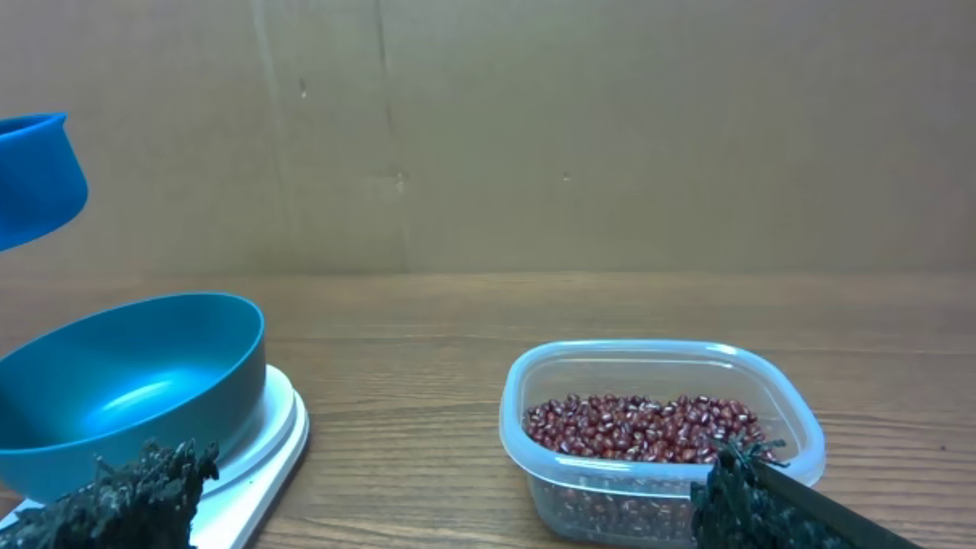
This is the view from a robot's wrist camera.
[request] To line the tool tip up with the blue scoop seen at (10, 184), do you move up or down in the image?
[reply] up
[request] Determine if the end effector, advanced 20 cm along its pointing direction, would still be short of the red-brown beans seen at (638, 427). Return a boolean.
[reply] false
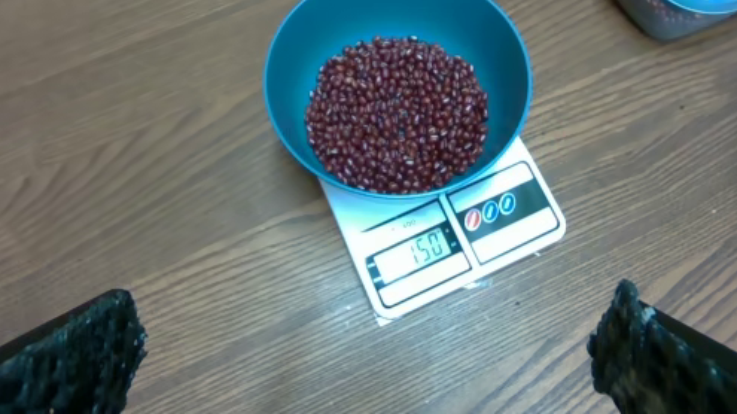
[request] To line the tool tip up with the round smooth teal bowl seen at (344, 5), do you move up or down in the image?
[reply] up
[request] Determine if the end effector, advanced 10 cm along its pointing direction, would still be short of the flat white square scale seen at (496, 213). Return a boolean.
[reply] true
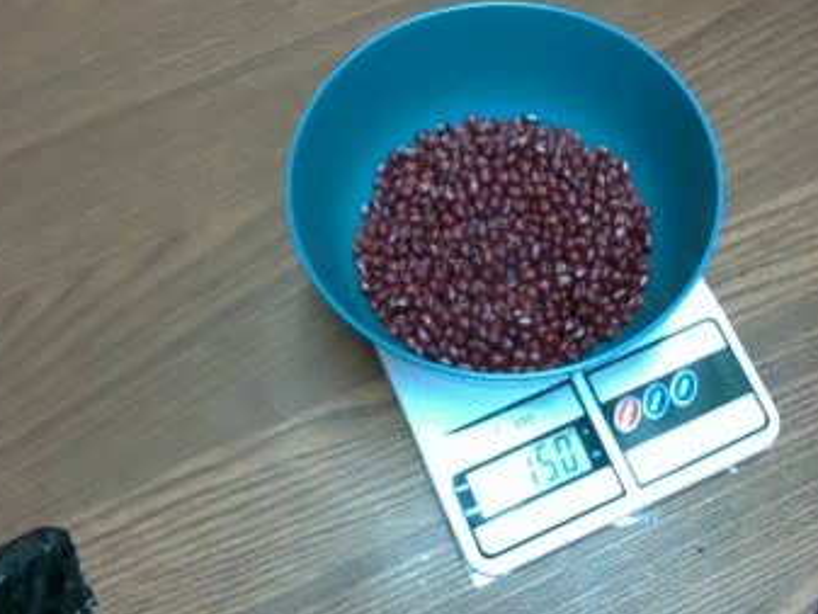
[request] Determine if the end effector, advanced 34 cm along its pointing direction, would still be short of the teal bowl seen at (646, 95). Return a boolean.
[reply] false
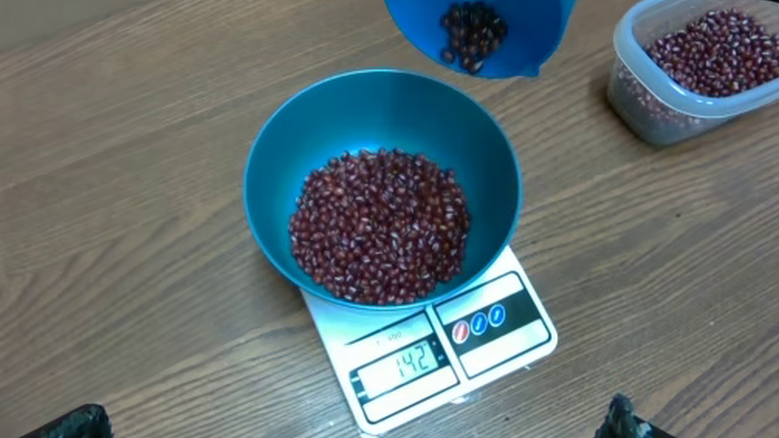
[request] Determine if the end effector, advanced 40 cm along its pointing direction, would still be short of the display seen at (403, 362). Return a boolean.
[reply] false
